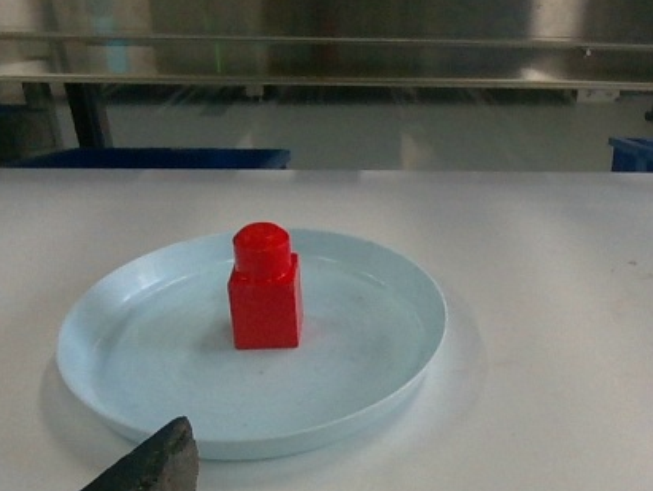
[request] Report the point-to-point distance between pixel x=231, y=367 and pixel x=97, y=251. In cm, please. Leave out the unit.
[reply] 16.8
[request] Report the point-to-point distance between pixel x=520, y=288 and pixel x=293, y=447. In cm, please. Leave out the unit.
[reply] 18.7
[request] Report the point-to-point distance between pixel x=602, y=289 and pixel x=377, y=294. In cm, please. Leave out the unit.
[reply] 14.0
